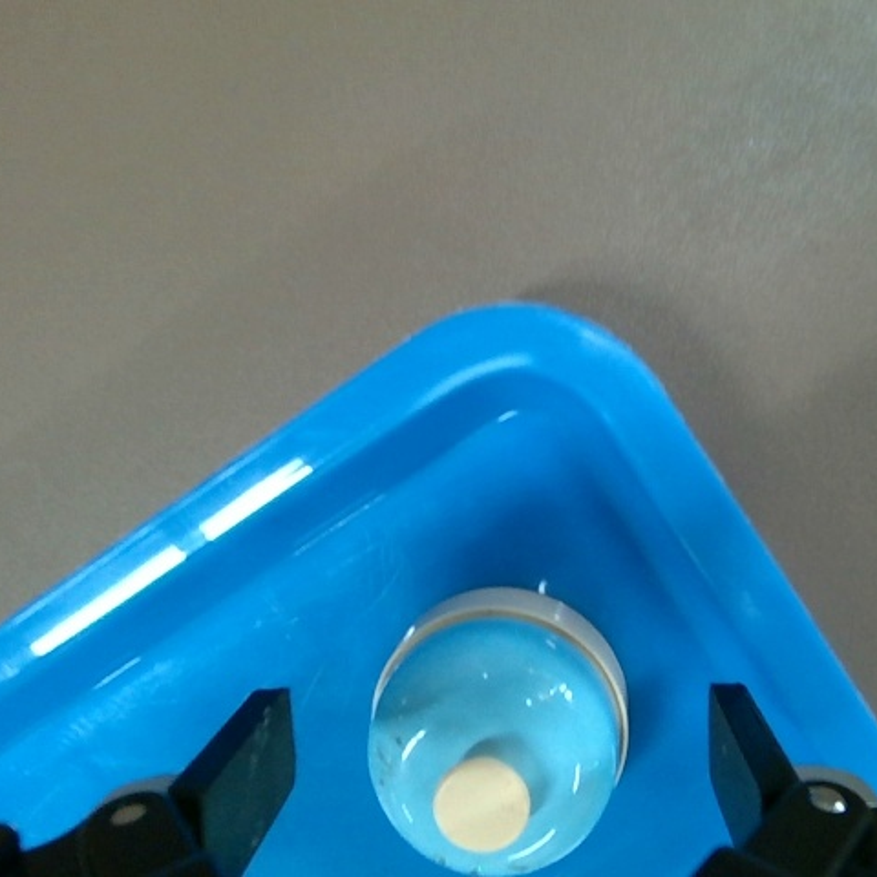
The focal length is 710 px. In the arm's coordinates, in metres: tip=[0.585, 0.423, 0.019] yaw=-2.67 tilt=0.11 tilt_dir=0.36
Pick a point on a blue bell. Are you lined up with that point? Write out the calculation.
Blue bell: at (501, 737)
Where the gripper would land: (500, 698)
Error right in the image ≈ 0.003 m
Error up in the image ≈ -0.003 m
Image right, in the arm's axes = (cos(yaw), sin(yaw)) = (cos(-2.67), sin(-2.67)) = (-0.891, -0.454)
Image up, in the arm's axes = (-sin(yaw), cos(yaw)) = (0.454, -0.891)
Move = error right × image right + error up × image up = 0.003 × (-0.891, -0.454) + (-0.003) × (0.454, -0.891) = (-0.004, 0.001) m
Target = tip + move = (0.585, 0.423) + (-0.004, 0.001) = (0.581, 0.424) m
Length of the move = √((-0.004)² + 0.001²) = 0.004 m
Lined up (within 0.02 m)? 0.004 < 0.02, so yes
